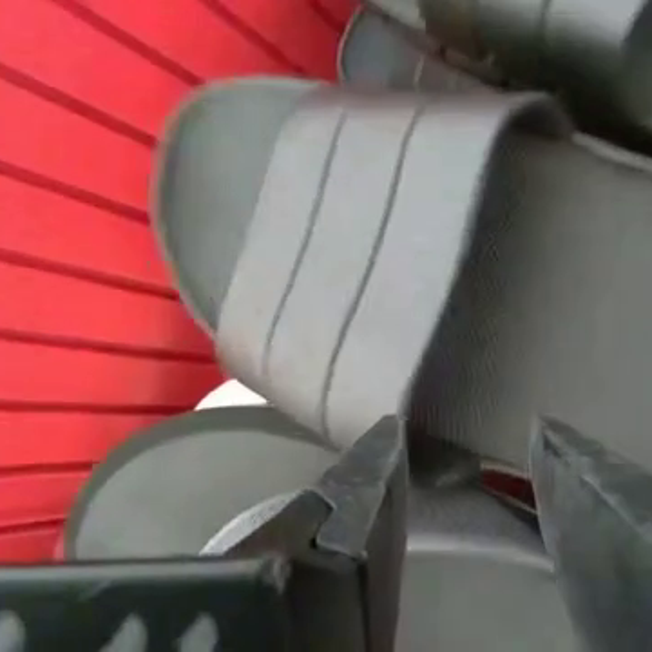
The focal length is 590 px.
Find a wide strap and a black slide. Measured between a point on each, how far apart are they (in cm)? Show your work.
Wide strap: at (377, 174), depth ≈ 15.7 cm
Black slide: at (444, 263), depth ≈ 14.5 cm
Offset across the image ≈ 3.0 cm
Depth offset = 15.7 - 14.5 = 1.2 cm
Straight-line distance = √(offset across the image² + depth offset²) = √(3.0² + 1.2²) = 3.2 cm
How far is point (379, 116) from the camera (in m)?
0.158
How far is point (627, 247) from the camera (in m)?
0.159
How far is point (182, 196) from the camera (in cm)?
20.5
